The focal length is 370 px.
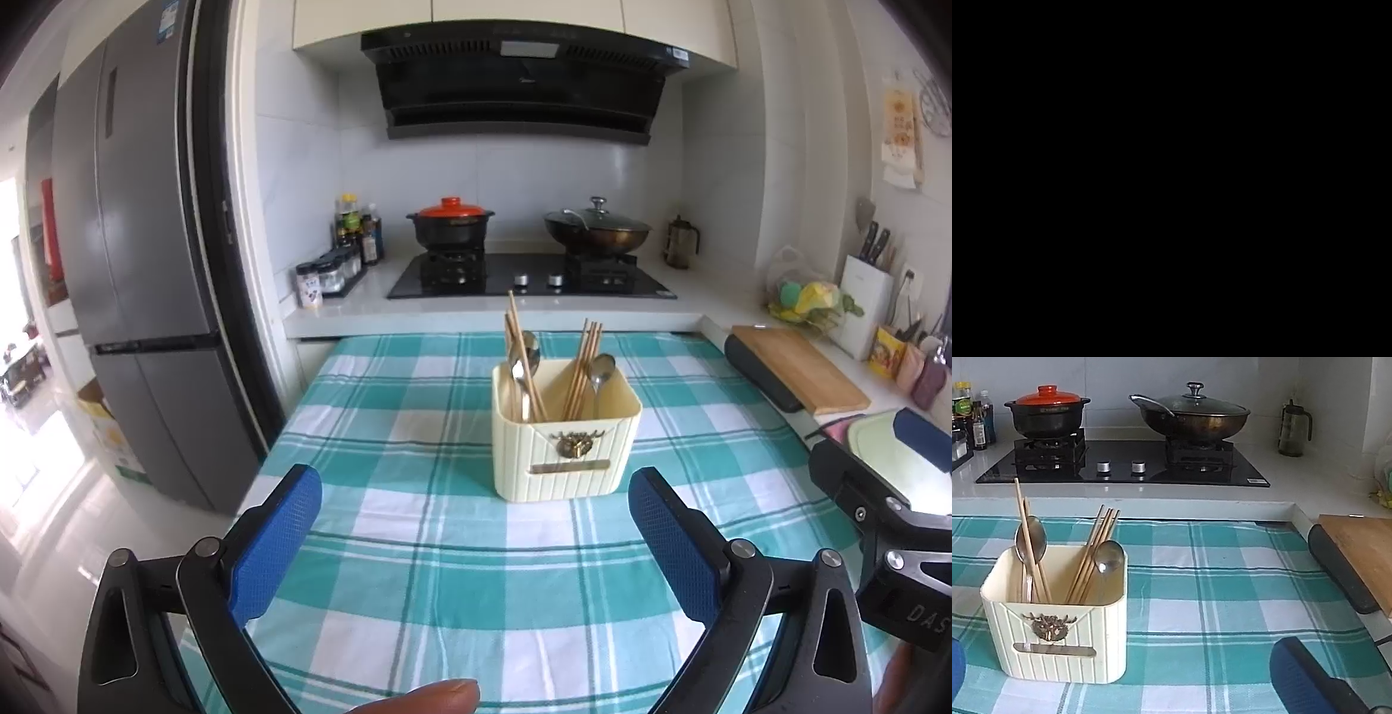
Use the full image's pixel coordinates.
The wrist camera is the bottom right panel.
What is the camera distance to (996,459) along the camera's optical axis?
104.6 centimetres

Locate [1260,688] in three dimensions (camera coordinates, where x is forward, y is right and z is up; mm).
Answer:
(431, 117, -191)

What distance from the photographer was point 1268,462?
1120 mm

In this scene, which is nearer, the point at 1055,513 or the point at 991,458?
the point at 1055,513

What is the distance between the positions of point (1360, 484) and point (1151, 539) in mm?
607

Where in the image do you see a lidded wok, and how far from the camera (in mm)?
(1191,412), 900 mm

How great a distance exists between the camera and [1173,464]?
39.75 inches

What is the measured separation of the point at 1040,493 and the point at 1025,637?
1.626ft

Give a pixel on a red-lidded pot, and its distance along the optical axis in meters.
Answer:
(1046,412), 0.918 meters

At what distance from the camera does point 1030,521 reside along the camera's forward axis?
0.442 meters

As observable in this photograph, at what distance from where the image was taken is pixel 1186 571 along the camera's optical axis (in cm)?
66.4

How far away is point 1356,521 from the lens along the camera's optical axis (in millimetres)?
710

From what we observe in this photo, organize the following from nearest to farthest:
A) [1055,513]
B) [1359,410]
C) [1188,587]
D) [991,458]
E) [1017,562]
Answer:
[1017,562], [1188,587], [1055,513], [1359,410], [991,458]

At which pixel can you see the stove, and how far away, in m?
(1124,466), 0.987 m

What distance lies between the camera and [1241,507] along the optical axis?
0.826m

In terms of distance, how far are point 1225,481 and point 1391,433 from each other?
48.7cm

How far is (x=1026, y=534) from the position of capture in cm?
43.4

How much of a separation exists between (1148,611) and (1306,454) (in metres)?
0.935

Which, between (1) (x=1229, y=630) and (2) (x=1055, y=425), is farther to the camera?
(2) (x=1055, y=425)

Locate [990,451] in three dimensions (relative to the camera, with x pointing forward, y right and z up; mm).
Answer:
(1119, -605, 288)
